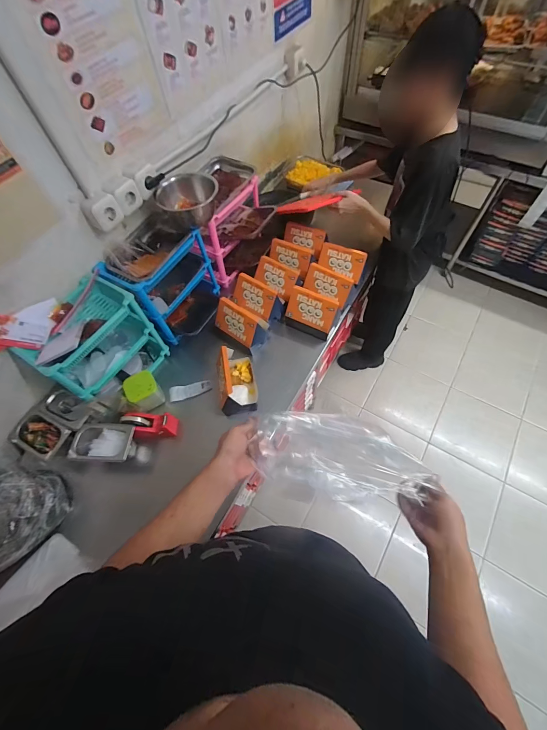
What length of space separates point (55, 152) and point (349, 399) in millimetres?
1647

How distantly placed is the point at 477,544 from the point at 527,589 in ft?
0.732

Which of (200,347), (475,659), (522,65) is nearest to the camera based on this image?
(475,659)

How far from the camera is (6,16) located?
571 mm

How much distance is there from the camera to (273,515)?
5.275 ft

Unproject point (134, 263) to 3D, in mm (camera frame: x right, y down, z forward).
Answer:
(-437, -319, 957)

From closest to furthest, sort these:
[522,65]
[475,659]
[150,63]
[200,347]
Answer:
[475,659] → [150,63] → [200,347] → [522,65]

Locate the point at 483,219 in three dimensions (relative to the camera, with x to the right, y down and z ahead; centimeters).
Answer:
(125.3, -86.9, 182.1)

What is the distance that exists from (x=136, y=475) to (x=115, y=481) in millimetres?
65

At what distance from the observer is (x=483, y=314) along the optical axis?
1960 mm

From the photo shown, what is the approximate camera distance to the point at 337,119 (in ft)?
5.982

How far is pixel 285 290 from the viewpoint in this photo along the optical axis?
1.138m

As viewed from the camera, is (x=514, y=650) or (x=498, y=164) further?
(x=498, y=164)

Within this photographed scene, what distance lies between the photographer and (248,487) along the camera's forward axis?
1.281 meters

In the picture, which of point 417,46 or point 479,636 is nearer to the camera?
point 479,636

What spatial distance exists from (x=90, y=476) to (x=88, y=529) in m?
0.152

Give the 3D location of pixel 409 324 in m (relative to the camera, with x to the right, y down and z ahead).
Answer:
(0.920, -0.272, 2.057)

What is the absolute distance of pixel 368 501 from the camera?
1.567 metres

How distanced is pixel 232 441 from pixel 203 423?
0.556m

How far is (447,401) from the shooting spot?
180.7 centimetres

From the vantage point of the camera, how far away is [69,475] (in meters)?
0.938

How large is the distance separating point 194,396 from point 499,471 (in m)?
1.632

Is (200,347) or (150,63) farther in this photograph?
(200,347)
